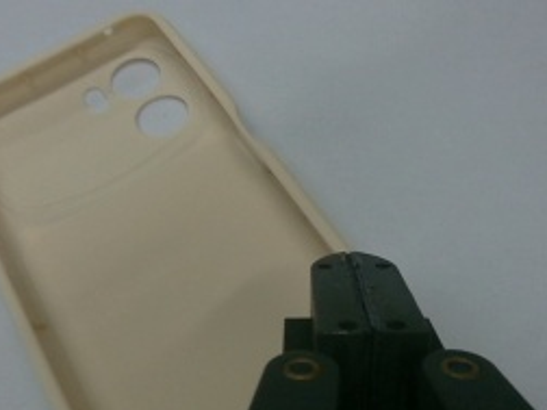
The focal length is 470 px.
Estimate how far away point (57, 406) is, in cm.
11.7
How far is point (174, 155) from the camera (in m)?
0.150
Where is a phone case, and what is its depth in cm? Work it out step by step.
Pixel: (155, 233)
Opposite edges: (11, 305), (282, 169)
Apparent span = √((282 − 11)² + (305 − 169)²) = 303 px
True span ≈ 8.5 cm
Distance = focal length × true span / apparent span = 470 × 8.5 / 303 = 13.2 cm
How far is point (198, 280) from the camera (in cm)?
13.1
